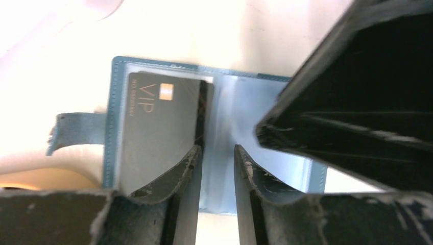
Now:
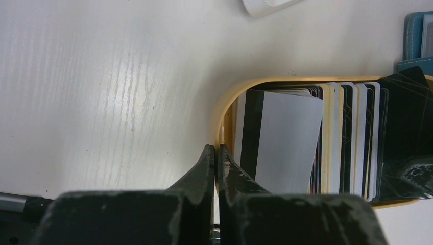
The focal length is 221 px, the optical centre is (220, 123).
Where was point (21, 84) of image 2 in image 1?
out of view
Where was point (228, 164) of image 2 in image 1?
on the gripper
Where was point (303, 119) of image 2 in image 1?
out of view
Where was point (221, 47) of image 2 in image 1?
out of view
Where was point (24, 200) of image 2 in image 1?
out of view
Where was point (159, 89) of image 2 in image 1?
out of view
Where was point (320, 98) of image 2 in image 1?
out of view
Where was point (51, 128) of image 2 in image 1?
out of view
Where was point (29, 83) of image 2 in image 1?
out of view
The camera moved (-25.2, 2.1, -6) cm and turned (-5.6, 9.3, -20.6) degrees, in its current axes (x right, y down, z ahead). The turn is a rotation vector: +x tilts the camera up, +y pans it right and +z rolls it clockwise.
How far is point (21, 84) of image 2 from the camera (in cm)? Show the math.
In image 1: out of view, so can't triangulate
Depth ≈ 15.0 cm
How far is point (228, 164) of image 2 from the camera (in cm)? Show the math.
In image 1: it moves with the camera, so can't triangulate
Depth ≈ 10.7 cm
